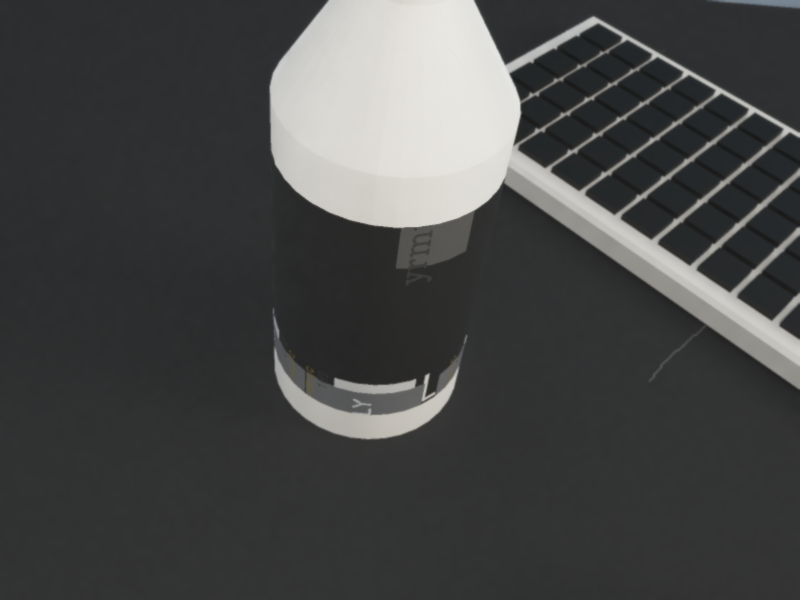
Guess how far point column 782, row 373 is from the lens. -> Approximately 34.4 centimetres
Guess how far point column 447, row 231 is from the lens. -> Approximately 24.1 centimetres
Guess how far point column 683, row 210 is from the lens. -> Approximately 38.0 centimetres
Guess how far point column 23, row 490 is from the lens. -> Approximately 28.7 centimetres
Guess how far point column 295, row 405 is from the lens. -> Approximately 31.5 centimetres
